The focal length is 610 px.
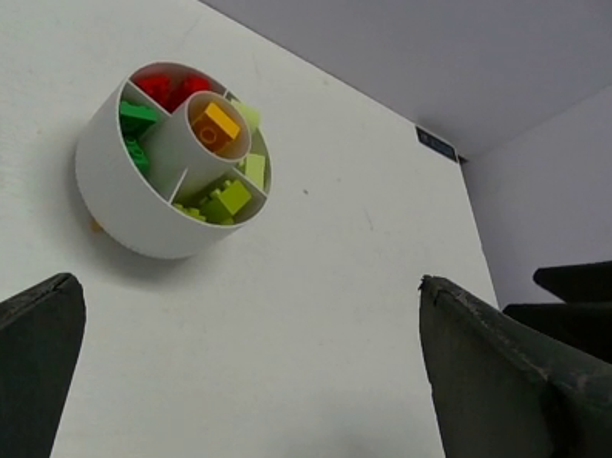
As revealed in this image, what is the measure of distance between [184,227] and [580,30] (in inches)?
25.92

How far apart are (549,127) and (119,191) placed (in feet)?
2.576

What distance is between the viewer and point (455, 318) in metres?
0.122

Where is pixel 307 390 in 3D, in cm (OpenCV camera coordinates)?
(0.1, 15.4, 58.1)

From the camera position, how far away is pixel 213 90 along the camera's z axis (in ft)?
1.703

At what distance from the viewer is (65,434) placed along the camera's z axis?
0.405 m

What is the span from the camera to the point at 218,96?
0.471 metres

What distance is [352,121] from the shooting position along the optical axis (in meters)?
0.842

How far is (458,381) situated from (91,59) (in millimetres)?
529

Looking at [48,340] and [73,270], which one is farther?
[73,270]

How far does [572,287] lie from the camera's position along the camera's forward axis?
0.487 metres

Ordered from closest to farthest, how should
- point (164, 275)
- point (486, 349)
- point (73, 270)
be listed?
point (486, 349) < point (73, 270) < point (164, 275)

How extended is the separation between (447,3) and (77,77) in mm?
470

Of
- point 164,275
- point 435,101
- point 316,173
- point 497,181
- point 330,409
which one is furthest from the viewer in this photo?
point 497,181

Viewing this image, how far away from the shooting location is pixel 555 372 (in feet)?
0.287

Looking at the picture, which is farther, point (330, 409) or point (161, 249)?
point (330, 409)

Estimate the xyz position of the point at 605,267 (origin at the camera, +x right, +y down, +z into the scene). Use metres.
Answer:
(0.227, 0.029, 0.471)

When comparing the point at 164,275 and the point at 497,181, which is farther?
the point at 497,181

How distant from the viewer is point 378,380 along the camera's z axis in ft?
2.169

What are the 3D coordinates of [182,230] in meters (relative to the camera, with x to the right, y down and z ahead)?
(-0.093, 0.001, 0.450)

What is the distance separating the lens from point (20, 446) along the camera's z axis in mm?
110

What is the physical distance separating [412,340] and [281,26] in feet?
1.379

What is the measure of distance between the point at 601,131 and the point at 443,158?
236 millimetres
